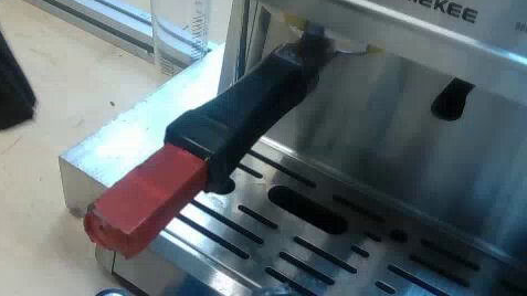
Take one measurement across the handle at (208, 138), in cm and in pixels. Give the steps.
True size ≈ 3.0 cm
Opposite edges: (183, 113), (236, 166)
Size in pixels = √((236 − 183)² + (166 − 113)²) = 75 px
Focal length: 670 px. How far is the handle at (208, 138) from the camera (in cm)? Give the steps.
Distance = focal length × true size / size in pixels = 670 × 3.0 / 75 = 26.8 cm
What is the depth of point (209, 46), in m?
0.601
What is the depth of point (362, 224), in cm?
41.7
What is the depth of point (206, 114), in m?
0.268
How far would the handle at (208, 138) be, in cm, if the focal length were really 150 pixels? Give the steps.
Distance = focal length × true size / size in pixels = 150 × 3.0 / 75 = 6.0 cm
